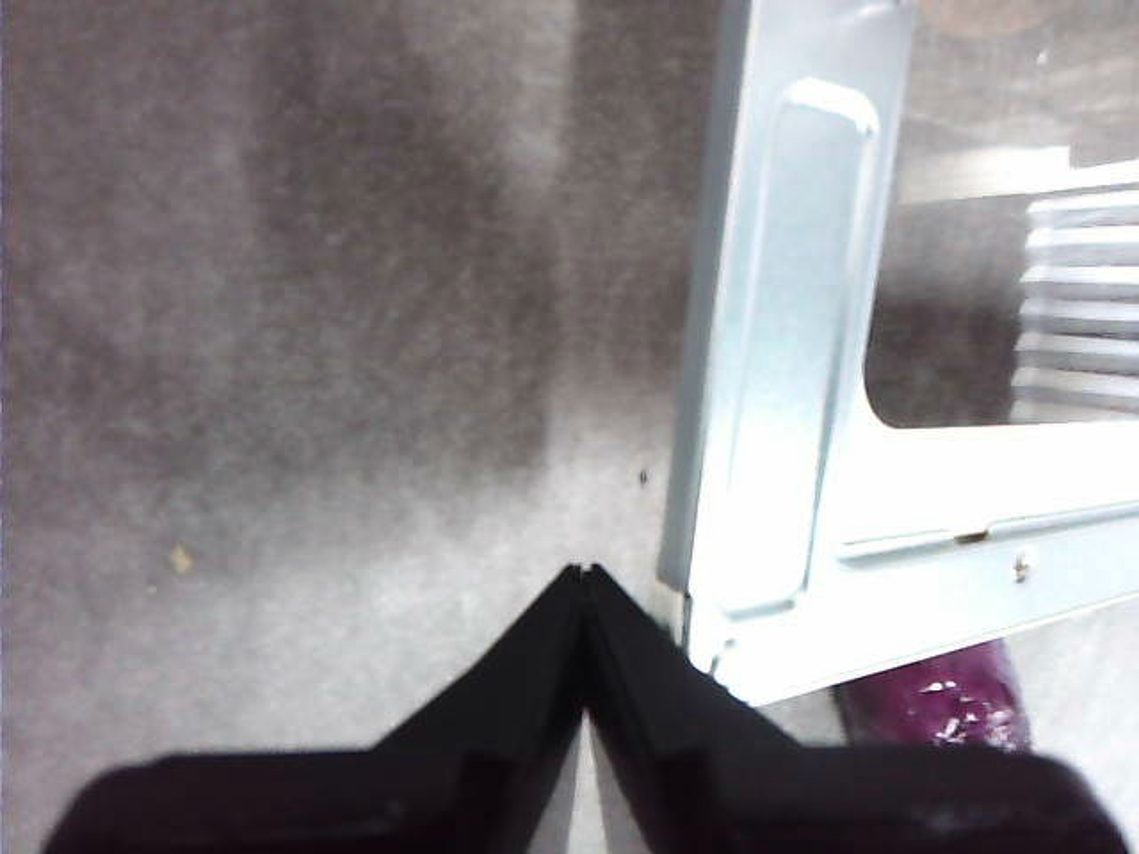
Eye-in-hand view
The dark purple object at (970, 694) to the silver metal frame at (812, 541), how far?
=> ~12cm
